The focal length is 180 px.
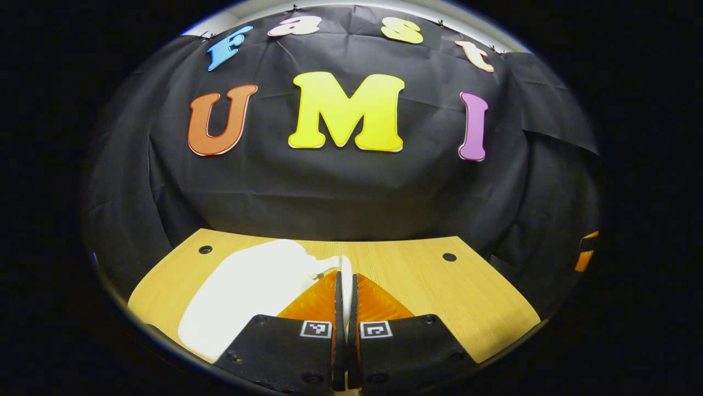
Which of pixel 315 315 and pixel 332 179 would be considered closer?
pixel 315 315

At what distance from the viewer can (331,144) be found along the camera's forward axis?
0.497 metres

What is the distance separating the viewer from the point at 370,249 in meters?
0.577

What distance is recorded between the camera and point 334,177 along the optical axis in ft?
1.740

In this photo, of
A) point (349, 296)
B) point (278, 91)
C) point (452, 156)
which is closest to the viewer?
point (349, 296)

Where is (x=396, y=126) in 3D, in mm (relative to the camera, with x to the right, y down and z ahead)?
(145, -264, 492)

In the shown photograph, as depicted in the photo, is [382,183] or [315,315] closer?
[315,315]

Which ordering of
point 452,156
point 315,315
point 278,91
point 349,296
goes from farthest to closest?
point 452,156
point 278,91
point 349,296
point 315,315

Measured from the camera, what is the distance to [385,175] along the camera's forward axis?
544 mm

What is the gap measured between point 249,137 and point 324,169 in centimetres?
28.0

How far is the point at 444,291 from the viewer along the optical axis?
0.365 meters

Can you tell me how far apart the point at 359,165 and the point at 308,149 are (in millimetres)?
164

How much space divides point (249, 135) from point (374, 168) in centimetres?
42.2

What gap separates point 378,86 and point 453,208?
22.80 inches

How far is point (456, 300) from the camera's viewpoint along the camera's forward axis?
326 mm

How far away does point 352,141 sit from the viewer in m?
0.498

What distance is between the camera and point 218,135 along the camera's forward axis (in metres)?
0.445

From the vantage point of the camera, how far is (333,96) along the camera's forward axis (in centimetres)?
44.3

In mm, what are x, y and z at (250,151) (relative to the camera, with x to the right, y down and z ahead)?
(-318, -181, 478)

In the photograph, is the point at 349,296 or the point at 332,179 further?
the point at 332,179

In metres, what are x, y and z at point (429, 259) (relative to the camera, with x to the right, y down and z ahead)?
(0.263, 0.221, 0.515)

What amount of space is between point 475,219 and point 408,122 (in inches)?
22.30

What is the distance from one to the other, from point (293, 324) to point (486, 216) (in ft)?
2.975
